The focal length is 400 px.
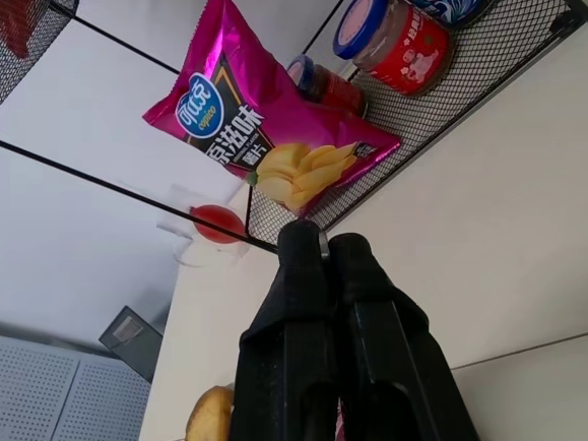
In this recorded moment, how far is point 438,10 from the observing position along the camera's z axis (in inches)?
12.16

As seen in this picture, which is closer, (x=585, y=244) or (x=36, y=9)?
(x=585, y=244)

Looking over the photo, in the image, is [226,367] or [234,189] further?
[234,189]

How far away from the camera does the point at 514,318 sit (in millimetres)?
203

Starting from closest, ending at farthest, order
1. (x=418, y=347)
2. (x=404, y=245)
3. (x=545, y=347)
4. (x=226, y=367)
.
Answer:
1. (x=418, y=347)
2. (x=545, y=347)
3. (x=404, y=245)
4. (x=226, y=367)

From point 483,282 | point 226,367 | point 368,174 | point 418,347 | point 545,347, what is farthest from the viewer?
point 226,367

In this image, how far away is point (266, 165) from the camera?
0.346 metres

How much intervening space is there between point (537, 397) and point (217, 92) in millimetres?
283

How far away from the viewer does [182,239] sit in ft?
1.844

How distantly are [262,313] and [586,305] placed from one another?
17.3 centimetres

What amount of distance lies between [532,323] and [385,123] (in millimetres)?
231

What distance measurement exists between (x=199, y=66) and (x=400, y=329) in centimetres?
30.6

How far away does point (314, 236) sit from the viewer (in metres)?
0.092

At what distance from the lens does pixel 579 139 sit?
0.211m

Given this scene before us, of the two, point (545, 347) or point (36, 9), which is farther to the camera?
point (36, 9)

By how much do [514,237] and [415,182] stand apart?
100mm

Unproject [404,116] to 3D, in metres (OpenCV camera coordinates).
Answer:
(0.096, -0.091, 0.352)

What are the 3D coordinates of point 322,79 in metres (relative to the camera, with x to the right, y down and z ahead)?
(0.027, -0.135, 0.386)

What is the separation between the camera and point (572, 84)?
0.742 ft

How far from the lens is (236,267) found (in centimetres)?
58.8

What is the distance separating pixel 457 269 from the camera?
245 mm

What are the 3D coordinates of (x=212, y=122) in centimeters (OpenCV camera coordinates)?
(-6.8, -8.1, 33.0)

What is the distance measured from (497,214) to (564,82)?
0.274ft
